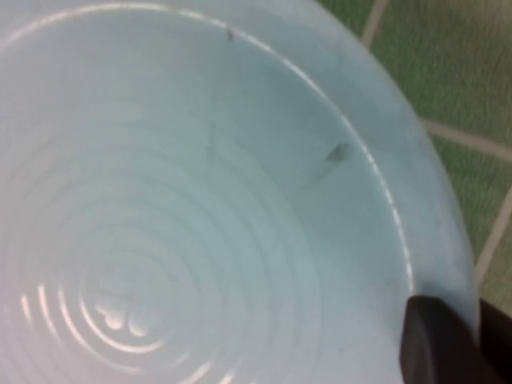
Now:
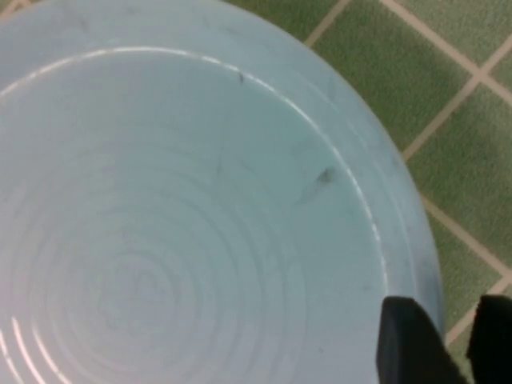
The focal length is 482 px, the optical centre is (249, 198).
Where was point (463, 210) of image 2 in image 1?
out of view
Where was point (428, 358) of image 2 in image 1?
on the gripper
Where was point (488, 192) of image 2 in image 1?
out of view
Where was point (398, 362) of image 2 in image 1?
on the gripper
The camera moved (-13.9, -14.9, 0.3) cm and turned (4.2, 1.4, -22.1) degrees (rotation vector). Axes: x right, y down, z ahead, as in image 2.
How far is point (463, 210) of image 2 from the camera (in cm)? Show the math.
Match in image 1: out of view, so can't triangulate
Depth ≈ 15.8 cm
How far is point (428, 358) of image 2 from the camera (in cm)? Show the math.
Match in image 1: it moves with the camera, so can't triangulate
Depth ≈ 8.4 cm
